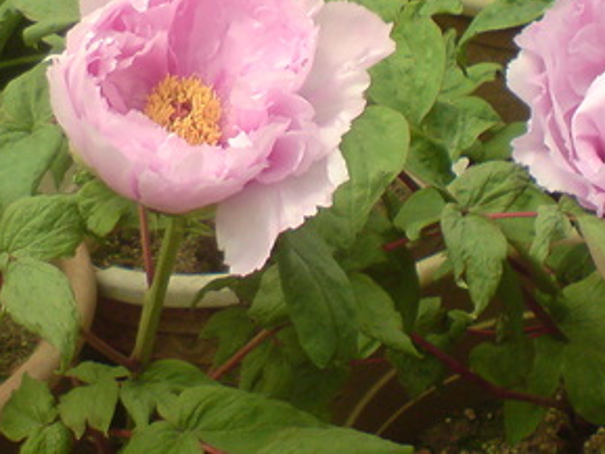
Operator: How much farther from the camera is the red stem at pixel (x=480, y=379) than the large open peony bloom at pixel (x=212, y=84)?
(1) 102.8 cm
(2) 13.8 cm
(3) 52.7 cm
(4) 27.0 cm
Robot: (2)
Operator: How much is the distance from the large open peony bloom at pixel (x=212, y=84) to the red stem at pixel (x=480, y=379)?
(1) 25.6 cm
(2) 43.7 cm
Robot: (1)
Operator: Tell me how far it is between pixel (x=237, y=344) and pixel (x=434, y=172).
(1) 18.4 cm
(2) 9.2 cm
Robot: (1)
Operator: Pick the farther one: pixel (x=7, y=214) or pixel (x=237, y=344).
(1) pixel (x=7, y=214)
(2) pixel (x=237, y=344)
Robot: (2)
Operator: What depth would a depth sensor at the camera report for pixel (x=541, y=55)?
(1) 56.9 cm
(2) 165.5 cm
(3) 115.9 cm
(4) 81.2 cm
Robot: (4)
Operator: Report the depth value at pixel (x=434, y=172).
(1) 22.1 cm
(2) 43.5 cm
(3) 85.7 cm
(4) 11.2 cm
Robot: (3)
Operator: What is the Euclidean distance between pixel (x=541, y=55) and pixel (x=7, y=214)?
(1) 14.5 cm
(2) 25.6 cm
Robot: (2)
